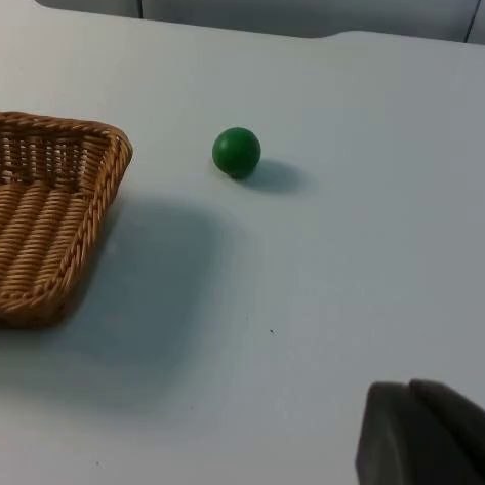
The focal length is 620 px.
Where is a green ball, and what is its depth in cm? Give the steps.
Location: (236, 149)
Endpoints: (217, 138), (257, 165)
Apparent size = √((257 - 217)² + (165 - 138)²) = 48 px
Physical size ≈ 4.2 cm
Distance from the camera = focal length × physical size / apparent size = 620 × 4.2 / 48 = 54.2 cm
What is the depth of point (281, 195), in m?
0.554
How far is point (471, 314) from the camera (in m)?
0.459
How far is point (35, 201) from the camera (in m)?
0.547
